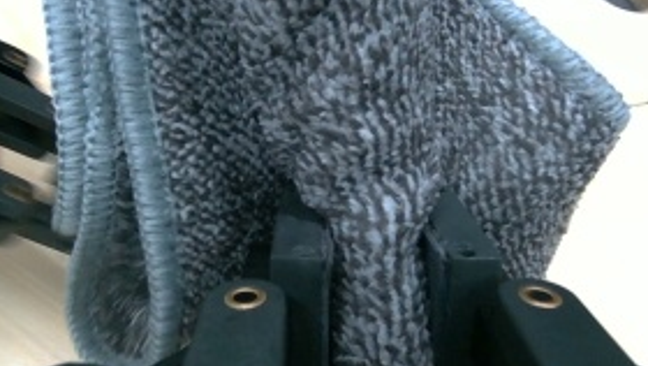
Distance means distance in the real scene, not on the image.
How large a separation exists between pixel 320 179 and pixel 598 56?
29.0cm

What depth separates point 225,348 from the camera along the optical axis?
0.060m

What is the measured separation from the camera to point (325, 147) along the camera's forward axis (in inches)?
3.27

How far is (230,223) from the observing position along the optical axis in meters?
0.094

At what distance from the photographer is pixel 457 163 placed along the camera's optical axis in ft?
0.323

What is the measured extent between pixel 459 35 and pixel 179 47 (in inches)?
2.13

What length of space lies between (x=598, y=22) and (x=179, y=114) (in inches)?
12.90

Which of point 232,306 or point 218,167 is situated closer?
point 232,306

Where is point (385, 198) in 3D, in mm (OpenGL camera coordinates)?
(10, -2, -82)

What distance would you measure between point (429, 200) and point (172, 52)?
0.163 feet

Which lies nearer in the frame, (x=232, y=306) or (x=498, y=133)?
(x=232, y=306)

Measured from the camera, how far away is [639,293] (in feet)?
0.748

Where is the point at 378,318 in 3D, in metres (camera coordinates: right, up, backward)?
(0.008, -0.021, -0.078)

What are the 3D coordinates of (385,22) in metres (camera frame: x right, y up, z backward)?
(0.010, 0.025, -0.080)

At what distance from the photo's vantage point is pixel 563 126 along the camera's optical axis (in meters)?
0.095

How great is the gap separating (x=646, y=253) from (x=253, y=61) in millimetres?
234

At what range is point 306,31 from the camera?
8.0 cm

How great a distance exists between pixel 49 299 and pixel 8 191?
77 mm

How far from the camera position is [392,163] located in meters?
0.084

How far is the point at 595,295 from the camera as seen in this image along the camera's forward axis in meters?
0.224
